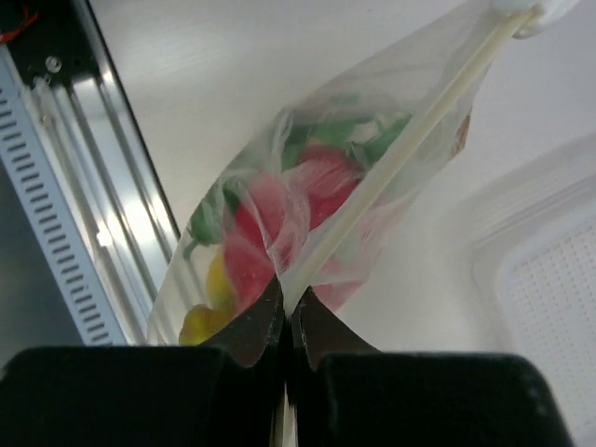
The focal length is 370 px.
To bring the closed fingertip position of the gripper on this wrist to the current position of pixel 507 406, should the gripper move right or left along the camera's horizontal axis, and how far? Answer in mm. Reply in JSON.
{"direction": "right", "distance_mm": 22}

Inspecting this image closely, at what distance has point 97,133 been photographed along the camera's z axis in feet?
1.205

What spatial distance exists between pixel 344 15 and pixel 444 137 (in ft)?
0.570

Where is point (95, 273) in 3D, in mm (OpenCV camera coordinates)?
(-210, 48, 375)

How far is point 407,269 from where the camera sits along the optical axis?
42.0 centimetres

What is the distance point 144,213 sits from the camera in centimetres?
37.8

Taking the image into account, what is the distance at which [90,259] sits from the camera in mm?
374

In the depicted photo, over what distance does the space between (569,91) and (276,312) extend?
504 mm

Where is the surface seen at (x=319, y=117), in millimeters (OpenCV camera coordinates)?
(24, -118, 394)

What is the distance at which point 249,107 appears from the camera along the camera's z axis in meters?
0.386

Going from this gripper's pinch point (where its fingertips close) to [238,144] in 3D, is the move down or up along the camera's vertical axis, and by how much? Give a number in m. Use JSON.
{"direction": "up", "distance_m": 0.107}

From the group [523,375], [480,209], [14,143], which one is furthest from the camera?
[480,209]

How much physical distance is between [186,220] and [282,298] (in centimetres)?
30.0

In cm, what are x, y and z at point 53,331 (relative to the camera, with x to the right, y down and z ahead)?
(-25.4, 10.9, 37.4)

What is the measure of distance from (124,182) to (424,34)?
14.27 inches

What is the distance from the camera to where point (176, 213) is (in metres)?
0.384

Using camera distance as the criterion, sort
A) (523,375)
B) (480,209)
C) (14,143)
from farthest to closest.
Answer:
(480,209) > (14,143) > (523,375)

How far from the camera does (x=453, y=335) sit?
0.432 meters

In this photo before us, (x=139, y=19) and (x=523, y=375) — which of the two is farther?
(x=139, y=19)

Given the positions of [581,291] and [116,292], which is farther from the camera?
[581,291]

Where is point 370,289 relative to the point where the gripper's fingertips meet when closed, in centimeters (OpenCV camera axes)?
(8.6, 5.1, 26.6)

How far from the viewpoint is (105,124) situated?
0.368 metres

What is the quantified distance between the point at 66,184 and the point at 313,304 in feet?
1.181

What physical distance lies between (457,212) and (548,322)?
18.5cm

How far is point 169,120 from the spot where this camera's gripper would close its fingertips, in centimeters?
29.2

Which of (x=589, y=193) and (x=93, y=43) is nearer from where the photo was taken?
(x=93, y=43)

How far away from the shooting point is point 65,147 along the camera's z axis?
1.193ft
